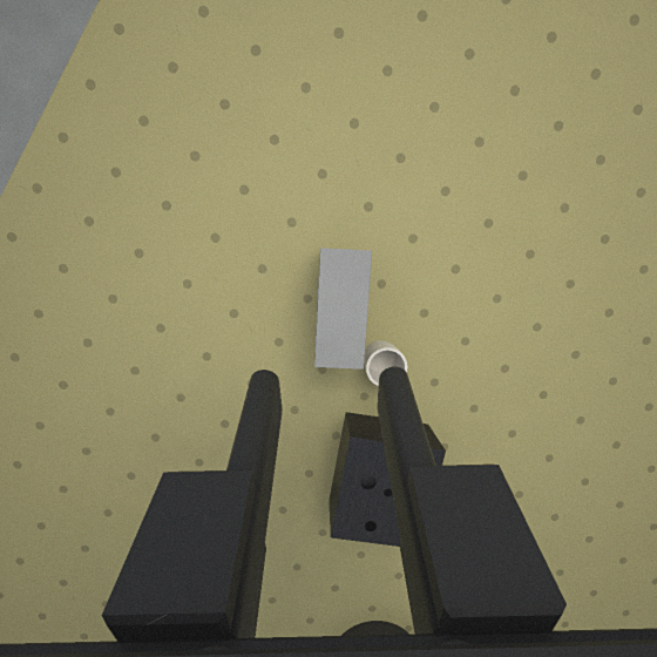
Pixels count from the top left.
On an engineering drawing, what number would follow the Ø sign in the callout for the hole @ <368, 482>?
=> Around 1.3 cm.
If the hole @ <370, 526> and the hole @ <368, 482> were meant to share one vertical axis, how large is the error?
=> Around 4.0 cm.
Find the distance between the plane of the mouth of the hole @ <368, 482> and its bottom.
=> Around 0.5 cm.
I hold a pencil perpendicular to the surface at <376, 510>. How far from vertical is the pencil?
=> Around 0°.
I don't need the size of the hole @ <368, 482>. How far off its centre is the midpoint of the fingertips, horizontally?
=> Around 14.0 cm.
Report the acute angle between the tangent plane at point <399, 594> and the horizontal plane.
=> Around 0°.
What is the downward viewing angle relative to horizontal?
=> Around 79°.
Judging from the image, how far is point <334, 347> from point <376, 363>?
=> Around 8.0 cm.
